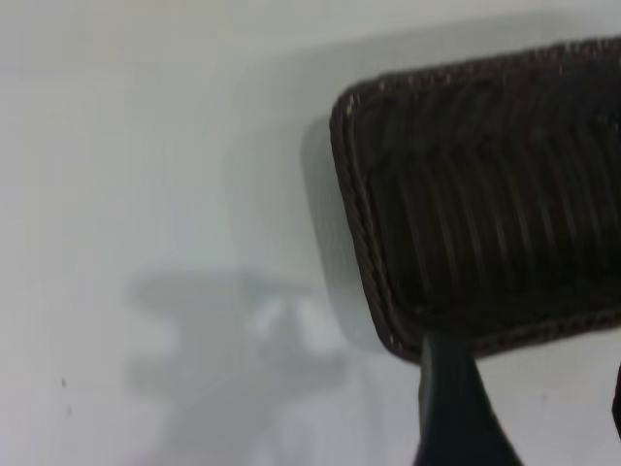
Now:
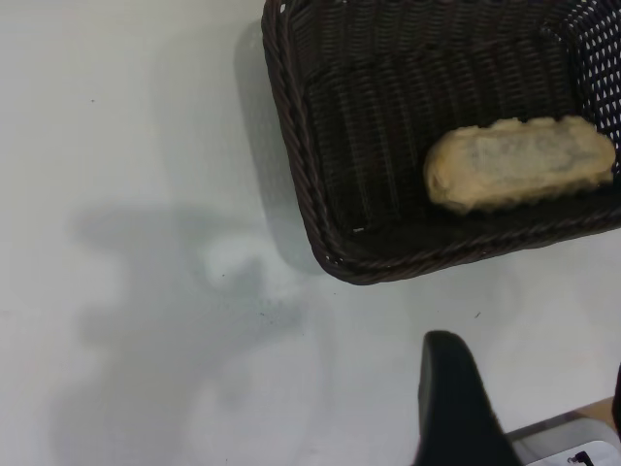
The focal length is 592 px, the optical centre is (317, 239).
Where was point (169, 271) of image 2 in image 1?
[238, 349]
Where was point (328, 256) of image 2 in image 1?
[392, 337]
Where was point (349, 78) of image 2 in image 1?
[410, 167]
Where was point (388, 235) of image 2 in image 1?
[450, 317]
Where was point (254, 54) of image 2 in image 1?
[321, 148]
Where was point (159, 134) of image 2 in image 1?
[233, 221]
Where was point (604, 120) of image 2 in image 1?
out of view
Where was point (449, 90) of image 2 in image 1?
[508, 178]
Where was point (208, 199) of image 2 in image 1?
[276, 281]
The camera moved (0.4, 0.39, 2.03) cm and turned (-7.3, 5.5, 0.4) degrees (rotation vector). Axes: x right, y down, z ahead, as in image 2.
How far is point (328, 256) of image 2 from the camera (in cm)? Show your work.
In image 1: (392, 337)
Lens distortion: small
Without the rotation = (392, 337) rotated by (7.3, -5.5, -0.4) degrees = (335, 260)
Shift in x = 335 - 328 = 7 px, too small to triangulate
Depth by eye ≈ 37.1 cm
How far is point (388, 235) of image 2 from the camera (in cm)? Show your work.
In image 1: (450, 317)
Lens distortion: small
Without the rotation = (450, 317) rotated by (7.3, -5.5, -0.4) degrees = (391, 240)
Shift in y = 240 - 235 = 5 px, too small to triangulate
Depth by eye ≈ 44.9 cm
